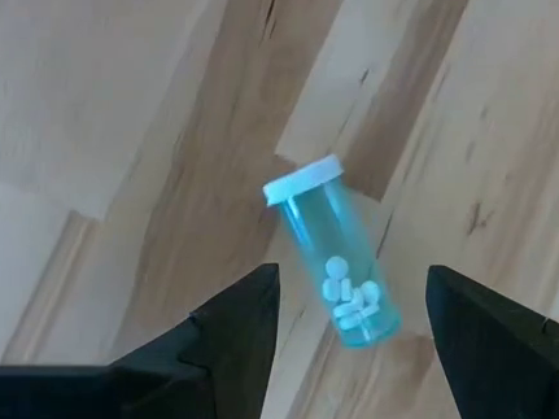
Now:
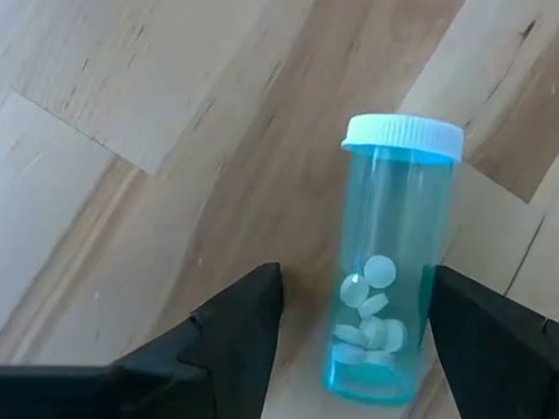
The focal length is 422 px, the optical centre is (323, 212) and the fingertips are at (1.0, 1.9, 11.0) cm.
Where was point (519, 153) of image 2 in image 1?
[369, 167]
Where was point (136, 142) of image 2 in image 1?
[86, 198]
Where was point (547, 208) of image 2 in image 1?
[395, 204]
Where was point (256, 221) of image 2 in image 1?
[184, 242]
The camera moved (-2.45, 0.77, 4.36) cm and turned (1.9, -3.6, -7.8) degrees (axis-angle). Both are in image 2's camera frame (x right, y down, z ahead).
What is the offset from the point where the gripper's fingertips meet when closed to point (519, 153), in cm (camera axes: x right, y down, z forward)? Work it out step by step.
In image 1: (369, 167)
Lens distortion: small
With the camera's turn undone = (369, 167) rotated by (-1.9, 3.6, 7.8) degrees = (401, 189)
Parallax in x = 401 − 519 = -118 px
Pixels from centre = 401 − 323 = 78 px
Depth = (focal length × move right − pixels from centre × move ahead) / parallax = (422 × (-2.45) − 78 × 4.36) / (-118) = (-1033.9 − 340.08) / (-118) = -1373.98 / (-118) = 11.6 cm
Right of the camera = (x − centre x) × depth / focal length = (519 − 323) × 11.6 / 422 = 5.4 cm
Down from the camera = (y − centre y) × depth / focal length = (153 − 212) × 11.6 / 422 = -1.6 cm
Offset = (right, down, depth) − fingertips = (5.4, -1.6, 11.6) − (1.0, 1.9, 11.0) = (4.4, -3.5, 0.6) cm
Between the fingers? no
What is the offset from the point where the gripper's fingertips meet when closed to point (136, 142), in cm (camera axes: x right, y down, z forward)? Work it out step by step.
In image 1: (86, 198)
Lens distortion: small
With the camera's turn undone = (86, 198) rotated by (-1.9, 3.6, 7.8) degrees = (123, 183)
Parallax in y = 183 − 142 = 41 px
Pixels from centre = 183 − 212 = -29 px
Depth = (focal length × move down − pixels from centre × move ahead) / parallax = (422 × 0.77 − (-29) × 4.36) / 41 = (324.94 − (-126.44)) / 41 = 451.38 / 41 = 11.0 cm
Right of the camera = (x − centre x) × depth / focal length = (136 − 323) × 11.0 / 422 = -4.9 cm
Down from the camera = (y − centre y) × depth / focal length = (142 − 212) × 11.0 / 422 = -1.8 cm
Offset = (right, down, depth) − fingertips = (-4.9, -1.8, 11.0) − (1.0, 1.9, 11.0) = (-5.9, -3.7, 0.0) cm
Between the fingers? no
